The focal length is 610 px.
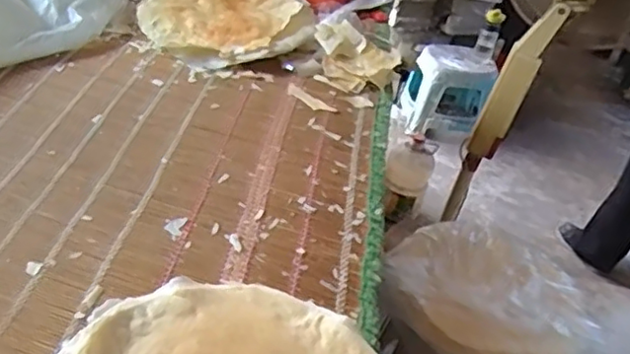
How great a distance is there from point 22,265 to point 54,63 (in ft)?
1.929

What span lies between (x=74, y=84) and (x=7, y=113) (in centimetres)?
17.0

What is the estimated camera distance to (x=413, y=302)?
52.18 inches

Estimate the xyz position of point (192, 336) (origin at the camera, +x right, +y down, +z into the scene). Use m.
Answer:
(-0.142, 0.181, 0.693)

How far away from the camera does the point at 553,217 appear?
263.2 cm

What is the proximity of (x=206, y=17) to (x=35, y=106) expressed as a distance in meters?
0.477

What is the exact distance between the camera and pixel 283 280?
2.731 ft

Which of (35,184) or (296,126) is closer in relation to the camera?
(35,184)

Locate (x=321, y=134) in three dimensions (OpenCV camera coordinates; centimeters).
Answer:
(0.6, -7.9, 113.9)

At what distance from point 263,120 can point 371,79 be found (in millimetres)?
283

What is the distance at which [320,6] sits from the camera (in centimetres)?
151.9

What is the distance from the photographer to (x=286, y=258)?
868 mm

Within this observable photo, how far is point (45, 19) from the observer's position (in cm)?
124.6

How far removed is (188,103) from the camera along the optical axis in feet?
3.838

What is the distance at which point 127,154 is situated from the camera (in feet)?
3.311

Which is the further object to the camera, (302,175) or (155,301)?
(302,175)

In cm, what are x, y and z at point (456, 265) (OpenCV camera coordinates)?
(29.9, 19.2, 144.8)

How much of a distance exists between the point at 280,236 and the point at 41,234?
343mm

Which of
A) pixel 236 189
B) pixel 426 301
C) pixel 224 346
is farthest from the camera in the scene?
pixel 426 301

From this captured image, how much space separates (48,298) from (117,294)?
0.086 m

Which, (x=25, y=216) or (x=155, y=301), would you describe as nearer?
(x=155, y=301)

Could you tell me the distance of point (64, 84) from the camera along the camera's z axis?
1160 mm

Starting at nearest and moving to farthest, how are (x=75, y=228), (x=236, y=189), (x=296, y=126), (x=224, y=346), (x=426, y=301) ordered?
(x=224, y=346)
(x=75, y=228)
(x=236, y=189)
(x=296, y=126)
(x=426, y=301)
